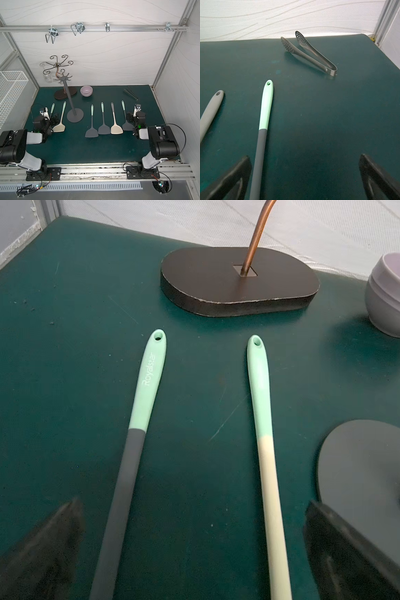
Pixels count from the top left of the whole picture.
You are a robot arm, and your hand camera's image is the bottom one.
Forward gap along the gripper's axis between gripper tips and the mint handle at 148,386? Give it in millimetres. Roughly 105 mm
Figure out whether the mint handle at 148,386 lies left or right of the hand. Left
